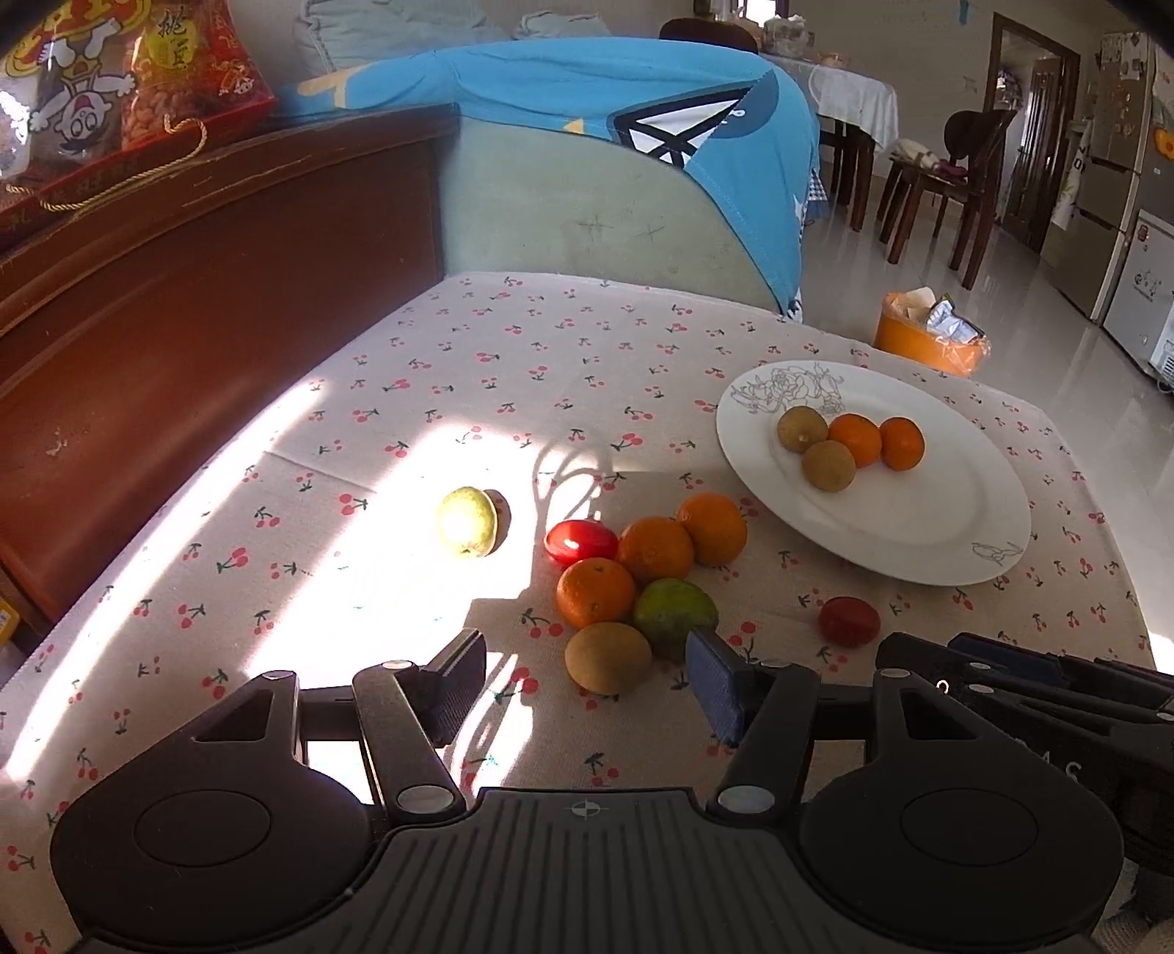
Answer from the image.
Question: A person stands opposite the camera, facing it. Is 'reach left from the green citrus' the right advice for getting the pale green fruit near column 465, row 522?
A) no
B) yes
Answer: A)

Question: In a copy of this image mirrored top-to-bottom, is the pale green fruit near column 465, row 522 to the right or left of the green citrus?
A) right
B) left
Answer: B)

